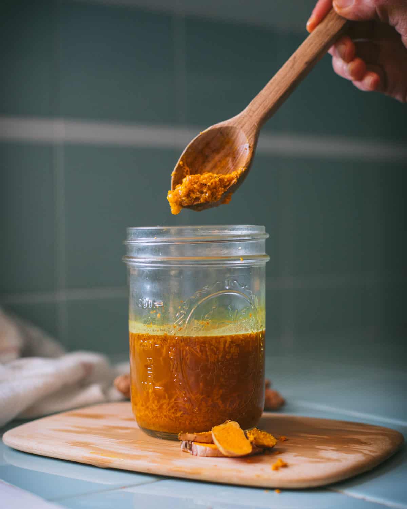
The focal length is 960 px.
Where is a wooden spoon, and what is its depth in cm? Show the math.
Position in the image: (249, 124)
Opposite edges: (188, 207), (342, 18)
Apparent span = sqrt((342 - 188)^2 + (207 - 18)^2) = 244 px
Physical span: about 15.0 cm
Depth = focal length * physical span / apparent span = 960 * 15.0 / 244 = 59.0 cm
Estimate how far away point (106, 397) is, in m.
0.693
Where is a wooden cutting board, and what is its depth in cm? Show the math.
Position in the image: (165, 457)
Opposite edges: (3, 438), (390, 454)
Apparent span = sqrt((390 - 3)^2 + (454 - 438)^2) = 387 px
Physical span: about 22.2 cm
Depth = focal length * physical span / apparent span = 960 * 22.2 / 387 = 55.1 cm
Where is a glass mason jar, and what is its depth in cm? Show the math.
Position in the image: (197, 325)
Opposite edges: (194, 431), (198, 226)
Apparent span = sqrt((198 - 194)^2 + (431 - 226)^2) = 205 px
Physical span: about 12.1 cm
Depth = focal length * physical span / apparent span = 960 * 12.1 / 205 = 56.7 cm
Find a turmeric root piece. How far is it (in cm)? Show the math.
Position in the image: (209, 449)
Opposite edges: (181, 447), (262, 451)
Apparent span = sqrt((262 - 181)^2 + (451 - 447)^2) = 81 px
Physical span: about 4.5 cm
Depth = focal length * physical span / apparent span = 960 * 4.5 / 81 = 53.3 cm
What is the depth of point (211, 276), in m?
0.565
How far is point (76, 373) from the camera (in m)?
0.685
